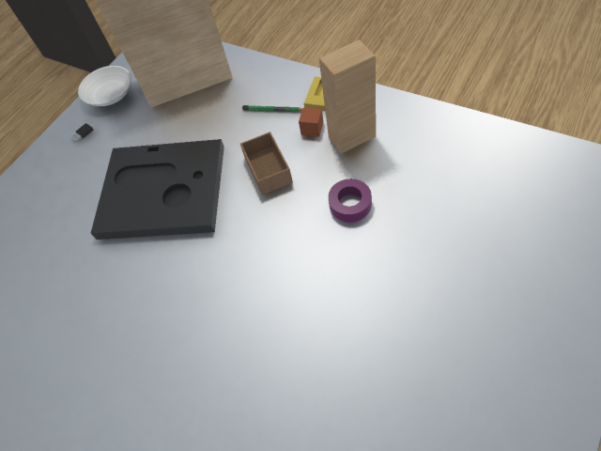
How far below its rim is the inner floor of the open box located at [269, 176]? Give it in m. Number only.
0.029

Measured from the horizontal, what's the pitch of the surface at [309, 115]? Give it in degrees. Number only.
0

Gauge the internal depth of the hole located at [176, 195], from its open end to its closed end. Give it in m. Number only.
0.010

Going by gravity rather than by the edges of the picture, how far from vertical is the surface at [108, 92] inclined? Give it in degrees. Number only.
90

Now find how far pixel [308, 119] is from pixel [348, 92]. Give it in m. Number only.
0.108

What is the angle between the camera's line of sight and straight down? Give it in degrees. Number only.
33

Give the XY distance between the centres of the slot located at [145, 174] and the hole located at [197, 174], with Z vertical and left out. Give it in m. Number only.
0.081

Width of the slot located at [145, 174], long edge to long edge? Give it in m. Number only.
0.038

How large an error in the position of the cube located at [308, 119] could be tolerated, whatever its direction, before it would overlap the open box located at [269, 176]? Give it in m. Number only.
0.044

